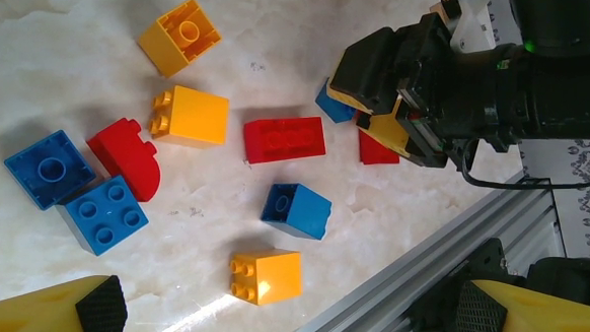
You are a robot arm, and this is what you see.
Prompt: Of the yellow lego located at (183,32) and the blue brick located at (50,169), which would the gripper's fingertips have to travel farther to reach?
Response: yellow lego

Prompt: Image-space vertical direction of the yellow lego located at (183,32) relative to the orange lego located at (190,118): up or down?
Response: up

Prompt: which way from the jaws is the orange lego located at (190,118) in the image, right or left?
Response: left

